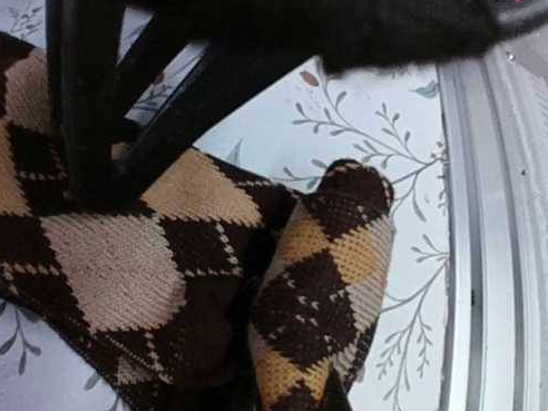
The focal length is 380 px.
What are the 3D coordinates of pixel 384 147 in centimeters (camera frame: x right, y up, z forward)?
(5.0, 2.6, 16.6)

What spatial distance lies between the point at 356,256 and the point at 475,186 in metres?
0.11

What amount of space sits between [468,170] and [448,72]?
0.08 metres

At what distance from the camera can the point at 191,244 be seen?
111 mm

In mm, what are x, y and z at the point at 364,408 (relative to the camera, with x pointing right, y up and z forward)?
(30, -68, 113)

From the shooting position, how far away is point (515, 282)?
0.506 feet

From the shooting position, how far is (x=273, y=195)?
0.13 meters

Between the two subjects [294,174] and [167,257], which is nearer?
[167,257]

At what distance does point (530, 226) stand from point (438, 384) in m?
0.11

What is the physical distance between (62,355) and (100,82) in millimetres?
79

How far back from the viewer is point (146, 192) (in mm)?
110

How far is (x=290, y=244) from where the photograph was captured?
0.317 feet

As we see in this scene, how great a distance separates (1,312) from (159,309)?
53mm

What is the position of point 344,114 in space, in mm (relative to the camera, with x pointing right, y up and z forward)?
(32, 42, 168)

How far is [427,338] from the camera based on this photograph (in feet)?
0.43

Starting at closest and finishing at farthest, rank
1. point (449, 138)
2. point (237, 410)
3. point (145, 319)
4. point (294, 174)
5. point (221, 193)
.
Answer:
point (237, 410) < point (145, 319) < point (221, 193) < point (294, 174) < point (449, 138)

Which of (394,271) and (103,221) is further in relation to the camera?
(394,271)

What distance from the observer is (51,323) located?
9.6 centimetres

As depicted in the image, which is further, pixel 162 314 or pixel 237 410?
pixel 162 314

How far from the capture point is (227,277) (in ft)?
0.36

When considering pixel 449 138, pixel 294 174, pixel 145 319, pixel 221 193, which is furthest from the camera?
pixel 449 138

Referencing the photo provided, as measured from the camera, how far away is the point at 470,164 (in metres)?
0.18
